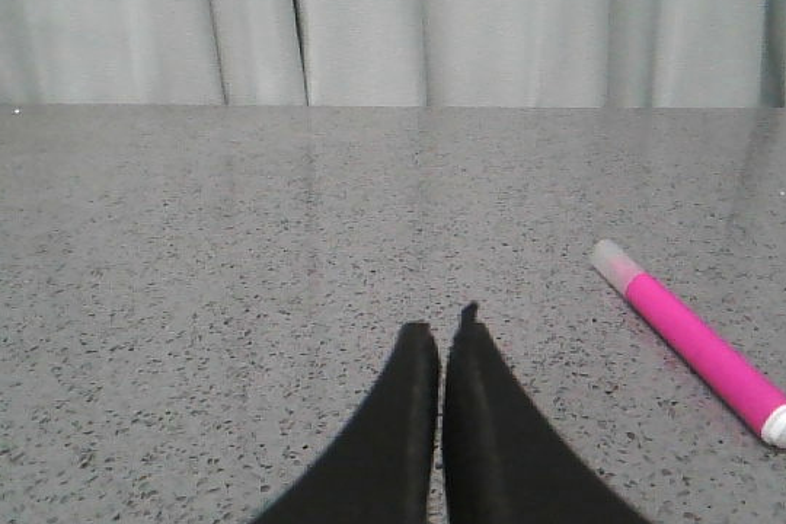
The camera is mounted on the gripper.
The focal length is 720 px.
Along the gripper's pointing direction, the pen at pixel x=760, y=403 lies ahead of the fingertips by 9.8cm.
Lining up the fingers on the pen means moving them 10.7cm right and 8.4cm down.
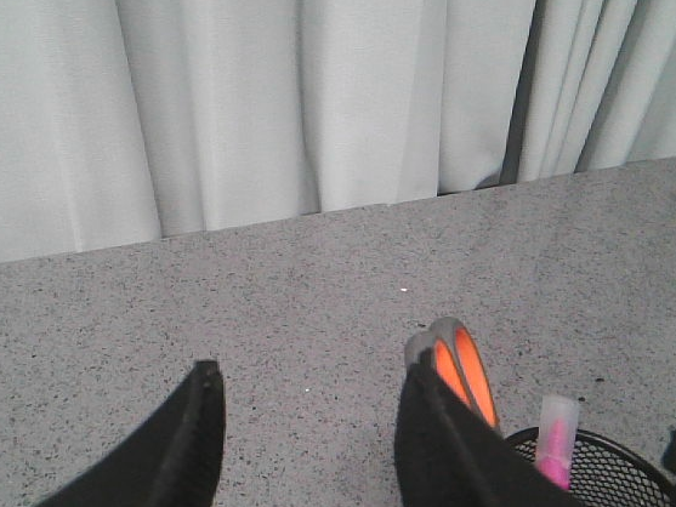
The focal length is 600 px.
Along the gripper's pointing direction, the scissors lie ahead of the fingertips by 9.6cm.
